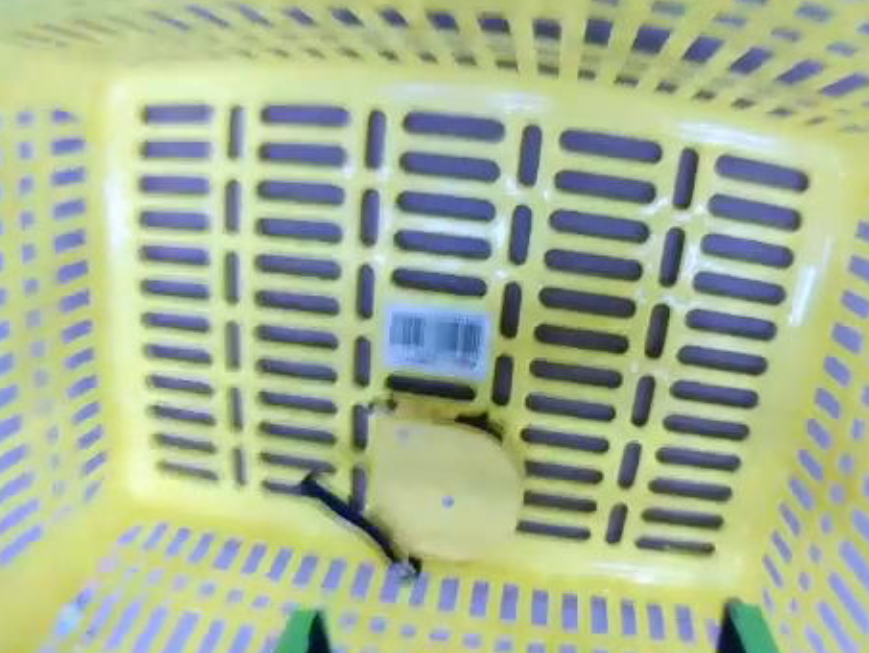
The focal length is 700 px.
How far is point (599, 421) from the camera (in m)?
0.262
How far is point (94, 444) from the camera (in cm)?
25.8
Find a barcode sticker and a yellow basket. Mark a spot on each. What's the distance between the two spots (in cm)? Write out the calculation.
Barcode sticker: at (432, 340), depth ≈ 25.3 cm
Yellow basket: at (766, 204), depth ≈ 22.6 cm
Gap across the image ≈ 12.7 cm
Depth gap = 25.3 - 22.6 = 2.7 cm
Distance = √(gap across the image² + depth gap²) = √(12.7² + 2.7²) = 13.0 cm
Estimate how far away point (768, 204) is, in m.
0.226
